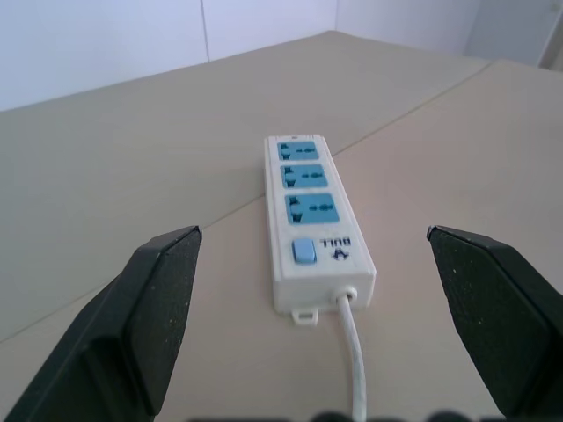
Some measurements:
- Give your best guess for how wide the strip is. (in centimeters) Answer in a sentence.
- I'd put it at 5.5 centimetres.
